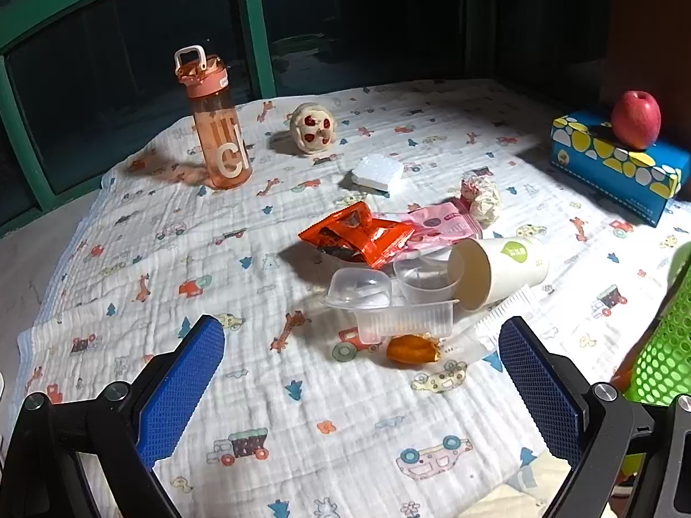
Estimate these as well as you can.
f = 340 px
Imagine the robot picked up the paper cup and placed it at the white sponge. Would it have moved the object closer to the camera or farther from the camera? farther
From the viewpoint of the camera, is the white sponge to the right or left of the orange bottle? right
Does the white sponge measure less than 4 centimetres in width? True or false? false
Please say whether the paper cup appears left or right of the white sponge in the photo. right
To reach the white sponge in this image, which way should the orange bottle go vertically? down
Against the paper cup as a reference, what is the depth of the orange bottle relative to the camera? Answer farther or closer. farther
